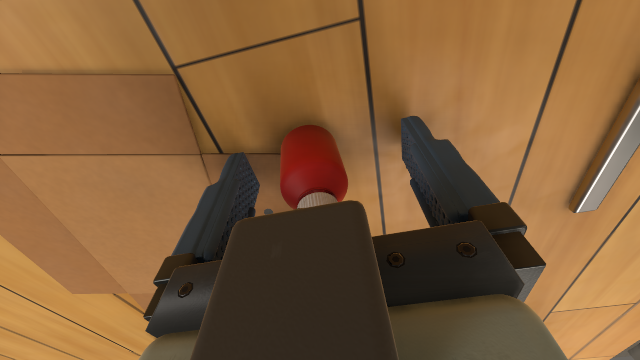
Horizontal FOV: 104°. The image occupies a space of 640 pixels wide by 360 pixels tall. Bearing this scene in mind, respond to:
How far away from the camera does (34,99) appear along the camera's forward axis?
0.140 m

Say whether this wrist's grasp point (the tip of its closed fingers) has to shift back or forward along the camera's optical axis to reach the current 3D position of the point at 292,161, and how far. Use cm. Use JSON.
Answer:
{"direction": "back", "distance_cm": 3.2}

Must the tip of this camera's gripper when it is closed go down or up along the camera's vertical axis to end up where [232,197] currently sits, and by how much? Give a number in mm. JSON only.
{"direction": "down", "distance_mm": 25}

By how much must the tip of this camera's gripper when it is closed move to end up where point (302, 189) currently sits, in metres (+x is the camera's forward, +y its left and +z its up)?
(-0.040, 0.011, -0.020)

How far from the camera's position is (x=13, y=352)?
15.11 inches

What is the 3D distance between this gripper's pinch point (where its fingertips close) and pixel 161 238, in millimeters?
164

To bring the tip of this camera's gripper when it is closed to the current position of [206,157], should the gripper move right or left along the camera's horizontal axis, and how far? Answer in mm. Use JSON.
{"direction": "left", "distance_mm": 77}

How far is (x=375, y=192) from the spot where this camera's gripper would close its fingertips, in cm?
5.8

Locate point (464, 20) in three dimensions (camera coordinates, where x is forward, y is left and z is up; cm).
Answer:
(12.2, -7.0, 7.7)

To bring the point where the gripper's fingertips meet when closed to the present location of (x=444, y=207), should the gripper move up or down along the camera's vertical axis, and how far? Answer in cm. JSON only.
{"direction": "down", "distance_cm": 2.6}

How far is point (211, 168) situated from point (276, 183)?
1.77 inches

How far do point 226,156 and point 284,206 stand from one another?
0.189 ft

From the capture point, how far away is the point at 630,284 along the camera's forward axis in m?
0.285

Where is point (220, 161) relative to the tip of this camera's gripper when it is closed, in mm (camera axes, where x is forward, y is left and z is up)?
(11, 69, -4)

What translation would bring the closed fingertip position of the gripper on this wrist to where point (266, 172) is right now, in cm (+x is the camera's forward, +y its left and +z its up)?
(1.7, 4.0, -1.1)

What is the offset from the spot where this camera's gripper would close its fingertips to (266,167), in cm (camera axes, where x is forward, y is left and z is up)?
(1.4, 3.9, -0.7)

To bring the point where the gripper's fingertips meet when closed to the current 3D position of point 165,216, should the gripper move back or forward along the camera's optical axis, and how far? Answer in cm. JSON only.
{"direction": "forward", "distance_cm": 4.2}

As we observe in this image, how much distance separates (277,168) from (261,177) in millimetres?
14

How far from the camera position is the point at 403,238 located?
0.071 m

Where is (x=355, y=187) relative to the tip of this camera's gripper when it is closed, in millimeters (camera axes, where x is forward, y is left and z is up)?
(30, -24, -22)
